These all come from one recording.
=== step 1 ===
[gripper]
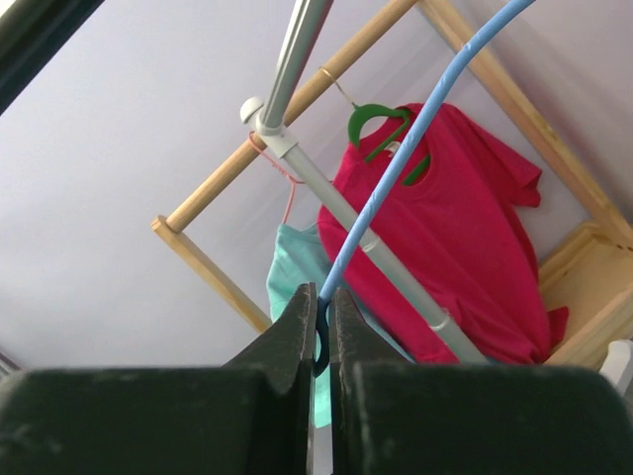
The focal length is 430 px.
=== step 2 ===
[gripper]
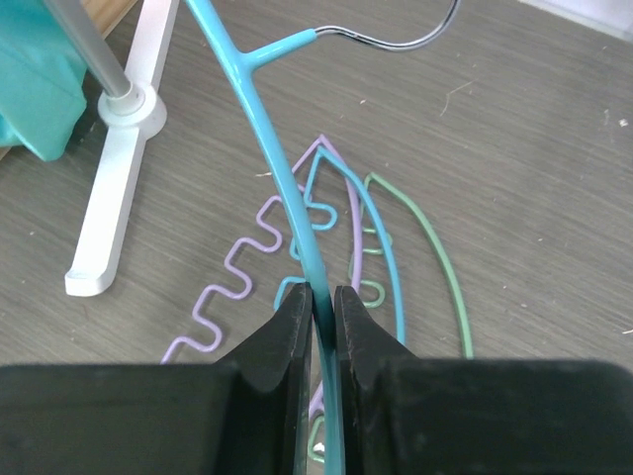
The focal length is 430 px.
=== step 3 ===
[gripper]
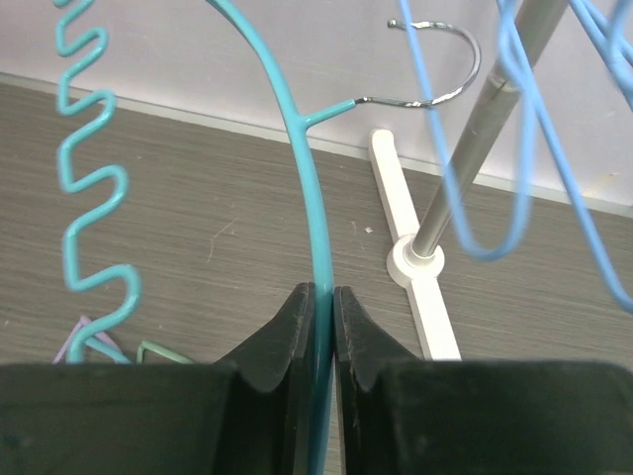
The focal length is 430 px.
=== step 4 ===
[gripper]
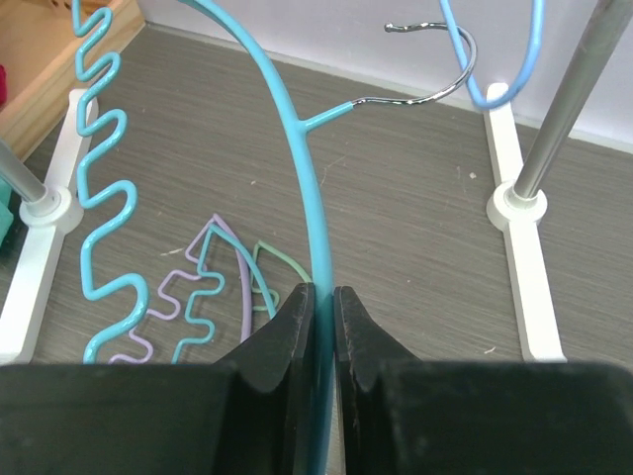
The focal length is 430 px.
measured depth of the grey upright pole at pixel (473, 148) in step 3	299 millimeters
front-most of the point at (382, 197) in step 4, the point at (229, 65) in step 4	The point at (382, 197) in step 4
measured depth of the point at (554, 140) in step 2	411 millimeters
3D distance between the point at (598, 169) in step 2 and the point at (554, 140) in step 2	49 millimeters
